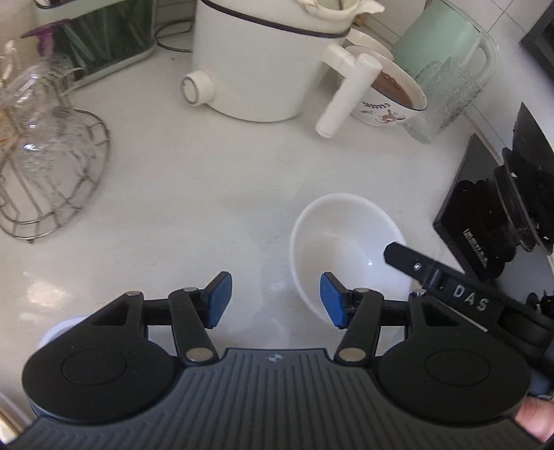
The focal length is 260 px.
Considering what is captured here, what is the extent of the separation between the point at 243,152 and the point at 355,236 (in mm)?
150

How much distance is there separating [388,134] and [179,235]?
1.136ft

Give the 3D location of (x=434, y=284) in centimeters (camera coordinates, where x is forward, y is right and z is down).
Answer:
(14.2, 10.0, 4.3)

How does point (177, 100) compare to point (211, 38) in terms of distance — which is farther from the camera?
point (177, 100)

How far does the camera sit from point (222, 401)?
42mm

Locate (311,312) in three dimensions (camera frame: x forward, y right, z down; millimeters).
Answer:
(226, 30, 87)

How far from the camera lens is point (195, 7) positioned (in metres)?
0.372

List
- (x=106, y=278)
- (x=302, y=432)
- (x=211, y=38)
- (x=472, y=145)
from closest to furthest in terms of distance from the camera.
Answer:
(x=302, y=432), (x=106, y=278), (x=211, y=38), (x=472, y=145)

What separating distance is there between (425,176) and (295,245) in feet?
0.952

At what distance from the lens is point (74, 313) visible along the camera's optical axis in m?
0.160

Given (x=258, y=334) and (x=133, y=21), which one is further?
(x=133, y=21)

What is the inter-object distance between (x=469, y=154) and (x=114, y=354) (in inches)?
25.47

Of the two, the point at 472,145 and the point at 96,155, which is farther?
the point at 472,145

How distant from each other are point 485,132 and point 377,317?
82.8 cm

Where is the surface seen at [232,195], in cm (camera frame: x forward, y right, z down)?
(25.4, -4.5, -2.1)

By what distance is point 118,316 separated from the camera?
0.072 metres

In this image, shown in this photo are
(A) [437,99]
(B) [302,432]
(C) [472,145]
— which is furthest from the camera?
(C) [472,145]

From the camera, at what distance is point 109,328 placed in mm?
61

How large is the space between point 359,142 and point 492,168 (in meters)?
0.450

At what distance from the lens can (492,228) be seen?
36.8 cm

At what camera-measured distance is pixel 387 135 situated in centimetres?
38.0

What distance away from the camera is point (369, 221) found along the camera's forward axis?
0.244 m

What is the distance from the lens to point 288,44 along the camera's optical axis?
20.1 centimetres
